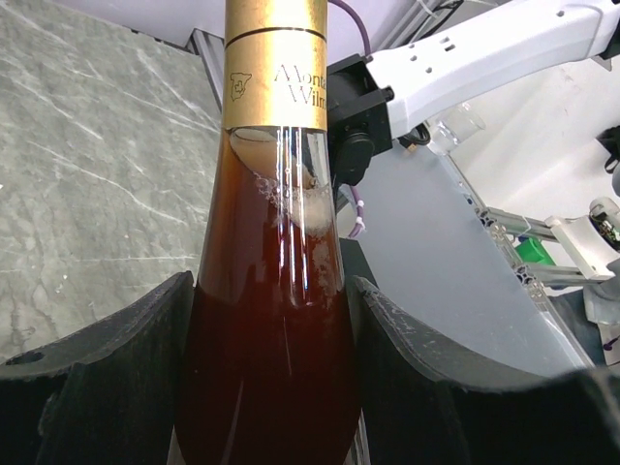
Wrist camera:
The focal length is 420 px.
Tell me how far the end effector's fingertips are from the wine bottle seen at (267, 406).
around 52 mm
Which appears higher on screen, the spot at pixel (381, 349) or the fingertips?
the fingertips
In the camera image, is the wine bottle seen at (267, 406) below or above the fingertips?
below
